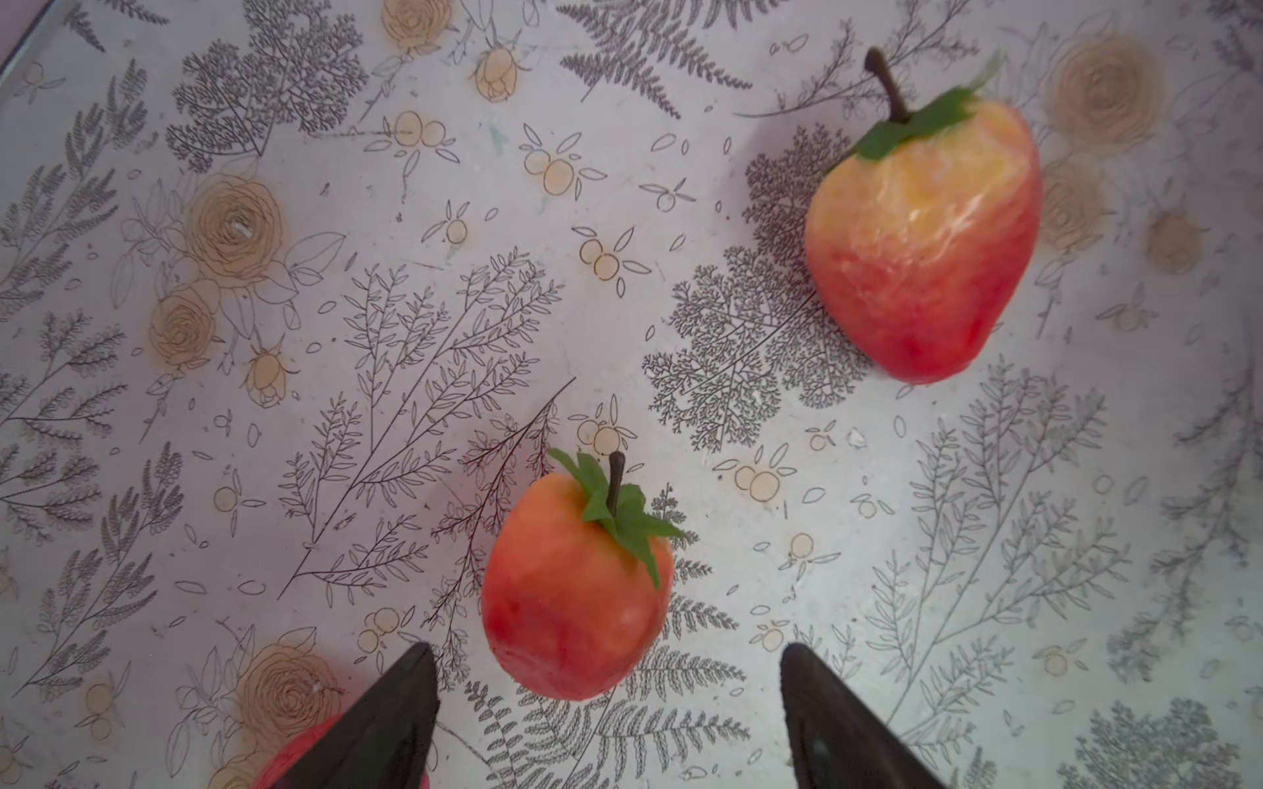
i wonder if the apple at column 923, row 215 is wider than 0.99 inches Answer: Yes
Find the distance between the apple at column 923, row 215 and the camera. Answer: I'd estimate 4.7 inches.
